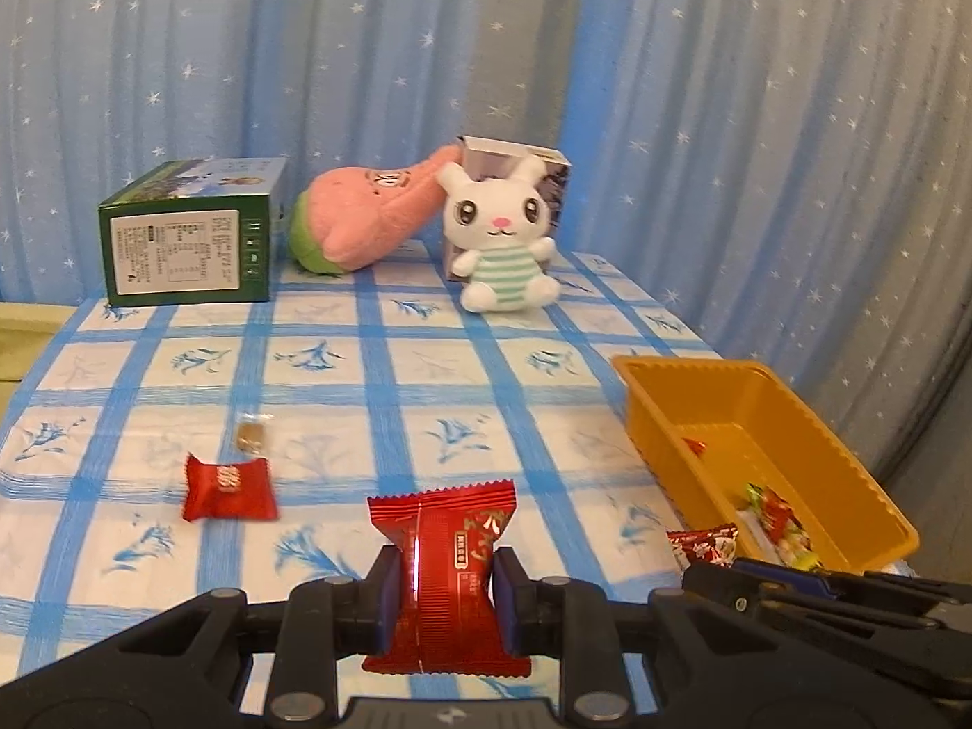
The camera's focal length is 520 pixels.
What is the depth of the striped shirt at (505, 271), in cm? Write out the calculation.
Actual size ~ 6.1 cm
Edges: (480, 257), (526, 283)
Apparent size = sqrt((526 - 480)**2 + (283 - 257)**2) = 53 px
Distance from the camera = focal length * actual size / apparent size = 520 * 6.1 / 53 = 59.8 cm
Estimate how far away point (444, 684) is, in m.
0.255
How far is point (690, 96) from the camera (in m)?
0.661
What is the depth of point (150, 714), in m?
0.052
